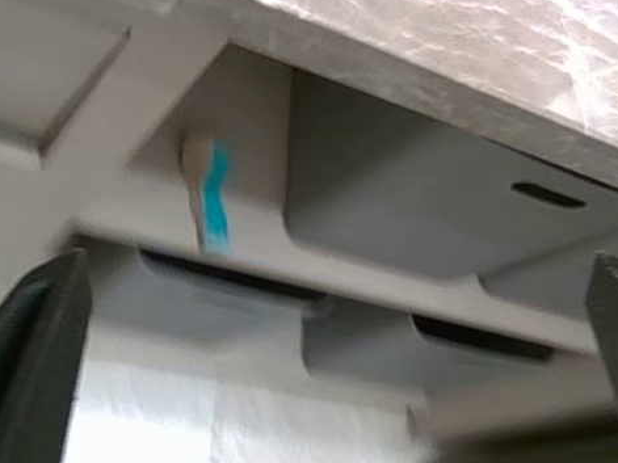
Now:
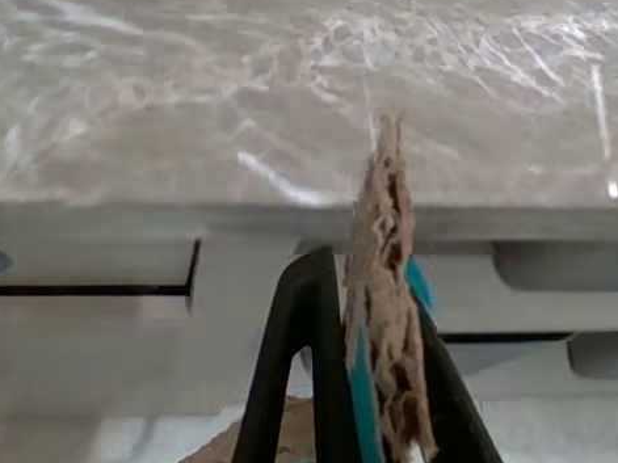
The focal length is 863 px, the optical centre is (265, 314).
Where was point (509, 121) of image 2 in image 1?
[394, 0]
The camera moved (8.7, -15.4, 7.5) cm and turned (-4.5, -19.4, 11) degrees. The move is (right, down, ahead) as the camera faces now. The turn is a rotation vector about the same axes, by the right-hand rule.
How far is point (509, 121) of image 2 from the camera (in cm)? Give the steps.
Same point in image 1: (394, 0)
Lens distortion: small
With the camera's turn undone = (394, 0) rotated by (4.5, 19.4, -11) degrees = (648, -171)
Shift in y = -171 - 121 = -292 px
Pixels from centre = -171 - 314 = -485 px
Depth = (focal length * move down - pixels from centre * move ahead) / shift = (863 * (-15.4) - (-485) * 7.5) / (-292) = (-13290.2 - (-3637.5)) / (-292) = -9652.7 / (-292) = 33.1 cm
